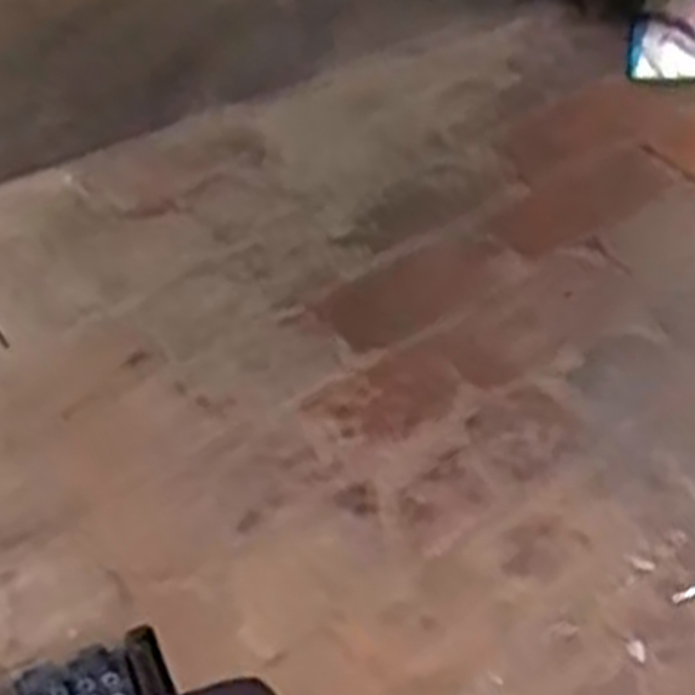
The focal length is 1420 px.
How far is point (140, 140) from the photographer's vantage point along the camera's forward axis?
1655mm

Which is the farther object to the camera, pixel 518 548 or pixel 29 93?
pixel 29 93

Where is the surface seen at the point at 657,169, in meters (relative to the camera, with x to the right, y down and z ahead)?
(0.341, -0.195, 1.562)

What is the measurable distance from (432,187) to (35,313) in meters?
0.46

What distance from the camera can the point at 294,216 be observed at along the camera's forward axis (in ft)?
5.11

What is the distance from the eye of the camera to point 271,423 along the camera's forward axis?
4.346 ft

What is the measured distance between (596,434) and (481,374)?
0.12 m

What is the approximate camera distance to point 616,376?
4.436 ft

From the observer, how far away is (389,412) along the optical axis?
1317 millimetres

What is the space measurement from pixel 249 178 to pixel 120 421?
387mm

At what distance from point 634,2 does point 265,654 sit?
0.98 metres

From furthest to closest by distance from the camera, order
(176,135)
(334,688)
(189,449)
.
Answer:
(176,135), (189,449), (334,688)

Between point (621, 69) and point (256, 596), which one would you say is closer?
point (256, 596)

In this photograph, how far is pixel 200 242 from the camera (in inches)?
60.15

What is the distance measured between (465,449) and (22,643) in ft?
1.38

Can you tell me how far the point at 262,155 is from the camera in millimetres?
1630

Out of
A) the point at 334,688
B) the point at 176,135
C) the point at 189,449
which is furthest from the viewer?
the point at 176,135

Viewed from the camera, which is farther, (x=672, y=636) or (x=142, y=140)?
(x=142, y=140)

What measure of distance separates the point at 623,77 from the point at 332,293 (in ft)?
1.62

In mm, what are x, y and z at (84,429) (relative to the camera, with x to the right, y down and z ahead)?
(-245, 77, 1332)

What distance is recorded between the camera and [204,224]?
1553 millimetres

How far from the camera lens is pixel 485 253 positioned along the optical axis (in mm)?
1472

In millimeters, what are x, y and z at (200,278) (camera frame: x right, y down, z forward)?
(-152, -71, 1488)
